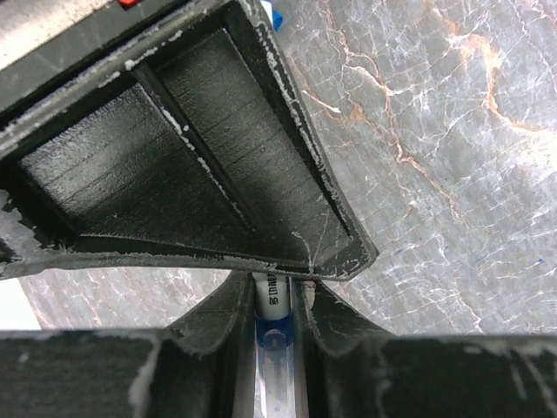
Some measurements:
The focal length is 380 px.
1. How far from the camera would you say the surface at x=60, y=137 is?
Around 2.8in.
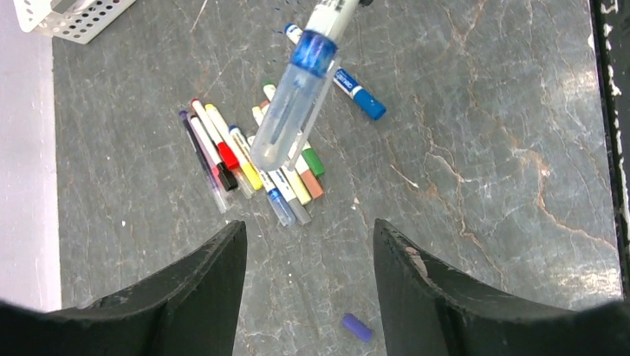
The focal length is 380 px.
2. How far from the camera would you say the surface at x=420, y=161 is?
Around 13.8in.
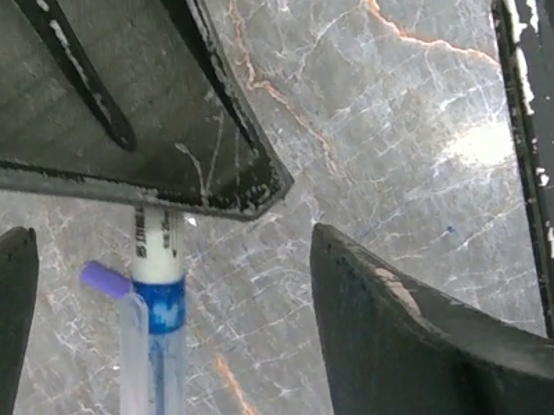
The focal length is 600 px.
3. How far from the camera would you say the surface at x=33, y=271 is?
Around 5.5in.
